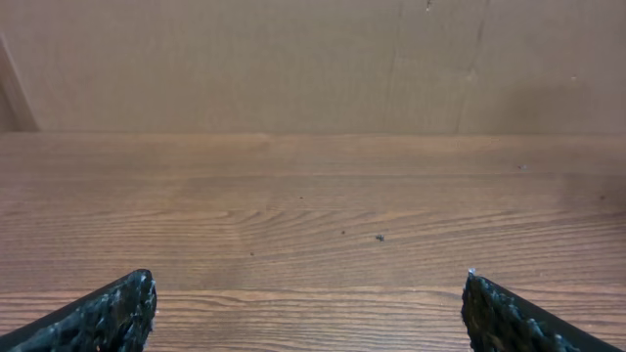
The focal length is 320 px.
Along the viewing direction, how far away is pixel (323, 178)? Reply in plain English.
I'd estimate 19 inches.
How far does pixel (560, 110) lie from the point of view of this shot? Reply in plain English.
Maybe 24 inches.
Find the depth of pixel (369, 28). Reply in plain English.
21 inches, roughly.
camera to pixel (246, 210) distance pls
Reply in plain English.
It's about 16 inches away.
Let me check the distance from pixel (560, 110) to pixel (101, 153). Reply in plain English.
roughly 34 inches
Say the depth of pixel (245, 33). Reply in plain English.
It's roughly 21 inches from the lens.
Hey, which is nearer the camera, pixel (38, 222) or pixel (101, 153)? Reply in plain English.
Pixel (38, 222) is nearer.
